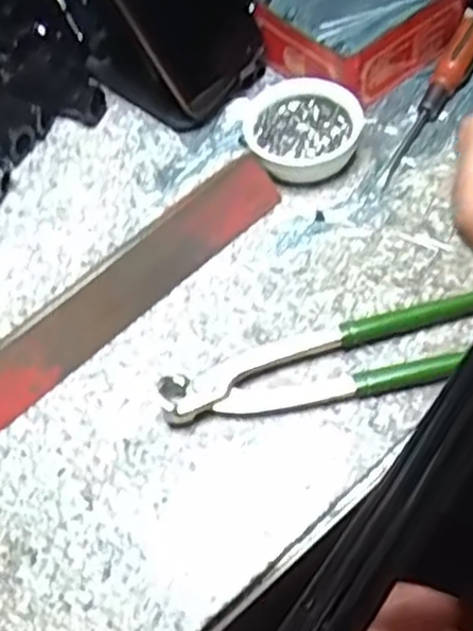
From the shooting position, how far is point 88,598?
360 mm

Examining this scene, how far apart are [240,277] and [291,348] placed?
6.1cm

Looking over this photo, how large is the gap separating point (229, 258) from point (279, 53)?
16.8cm

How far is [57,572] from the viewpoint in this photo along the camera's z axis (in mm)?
369

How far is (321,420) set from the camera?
15.76 inches

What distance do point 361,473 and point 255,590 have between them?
8.0cm

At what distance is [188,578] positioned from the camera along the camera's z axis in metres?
0.360

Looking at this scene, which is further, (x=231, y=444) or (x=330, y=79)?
(x=330, y=79)

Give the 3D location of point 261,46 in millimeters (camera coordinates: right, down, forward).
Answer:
(17, -184, 543)

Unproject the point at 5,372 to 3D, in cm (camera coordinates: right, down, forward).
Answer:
(-12.4, 3.2, 41.2)

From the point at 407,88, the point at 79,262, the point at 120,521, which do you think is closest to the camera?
the point at 120,521

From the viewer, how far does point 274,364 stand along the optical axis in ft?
1.358

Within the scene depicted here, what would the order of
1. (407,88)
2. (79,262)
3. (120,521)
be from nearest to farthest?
1. (120,521)
2. (79,262)
3. (407,88)

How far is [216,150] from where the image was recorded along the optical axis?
52.0cm

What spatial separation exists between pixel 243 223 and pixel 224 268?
3.5 cm

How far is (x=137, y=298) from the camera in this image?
45.3 cm

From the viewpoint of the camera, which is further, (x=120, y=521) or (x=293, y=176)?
(x=293, y=176)

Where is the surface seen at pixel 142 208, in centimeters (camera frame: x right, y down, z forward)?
(-6.1, -6.8, 50.3)

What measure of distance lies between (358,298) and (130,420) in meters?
0.148

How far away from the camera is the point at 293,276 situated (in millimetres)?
456

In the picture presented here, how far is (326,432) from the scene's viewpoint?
0.398 metres

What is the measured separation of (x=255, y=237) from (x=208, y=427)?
13.3cm

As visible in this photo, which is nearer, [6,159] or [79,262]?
[79,262]
